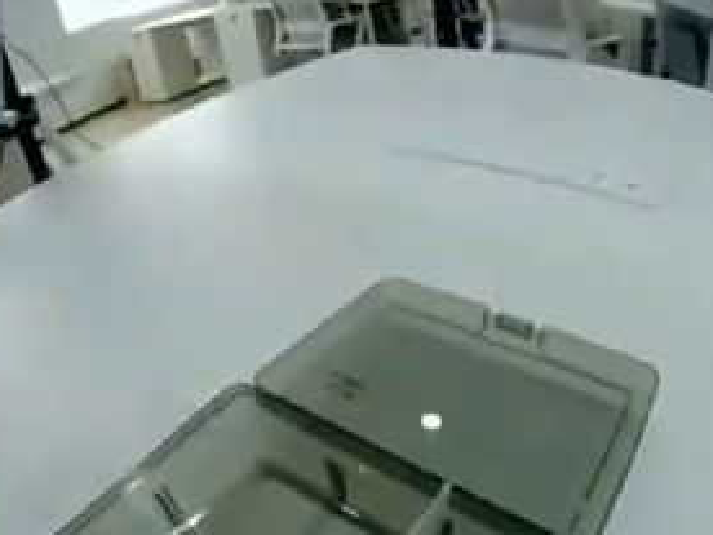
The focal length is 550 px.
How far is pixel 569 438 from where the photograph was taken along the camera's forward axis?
8.36 inches

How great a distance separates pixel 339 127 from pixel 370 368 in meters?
0.479

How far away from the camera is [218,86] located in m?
4.547

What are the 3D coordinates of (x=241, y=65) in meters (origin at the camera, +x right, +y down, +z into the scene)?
(-0.806, -1.519, 3.810)

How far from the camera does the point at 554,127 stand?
2.054ft

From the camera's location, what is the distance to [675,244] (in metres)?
0.388

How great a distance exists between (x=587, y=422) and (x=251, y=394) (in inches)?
5.91

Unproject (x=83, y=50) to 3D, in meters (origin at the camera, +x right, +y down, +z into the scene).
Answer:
(-2.391, -2.095, 4.299)

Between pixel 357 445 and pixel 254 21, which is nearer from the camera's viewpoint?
pixel 357 445

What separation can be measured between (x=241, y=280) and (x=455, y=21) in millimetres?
4043

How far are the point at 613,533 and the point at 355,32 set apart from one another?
373.1 cm

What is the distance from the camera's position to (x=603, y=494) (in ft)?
0.586

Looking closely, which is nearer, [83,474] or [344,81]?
[83,474]

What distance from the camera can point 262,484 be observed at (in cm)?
23.7

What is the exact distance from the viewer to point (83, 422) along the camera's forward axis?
284 millimetres

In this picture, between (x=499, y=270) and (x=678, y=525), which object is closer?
(x=678, y=525)

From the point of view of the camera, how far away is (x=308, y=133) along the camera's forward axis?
0.678 m

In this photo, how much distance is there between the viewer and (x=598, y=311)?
32.5 centimetres

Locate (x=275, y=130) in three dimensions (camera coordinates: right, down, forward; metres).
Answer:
(-0.105, -0.185, 0.712)

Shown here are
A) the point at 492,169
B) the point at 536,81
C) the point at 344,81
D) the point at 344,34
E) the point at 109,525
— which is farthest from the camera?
the point at 344,34

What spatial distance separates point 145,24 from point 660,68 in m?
4.345

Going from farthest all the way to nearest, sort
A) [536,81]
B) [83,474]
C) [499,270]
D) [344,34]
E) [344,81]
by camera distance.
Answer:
[344,34], [344,81], [536,81], [499,270], [83,474]

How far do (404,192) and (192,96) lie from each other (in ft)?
14.512
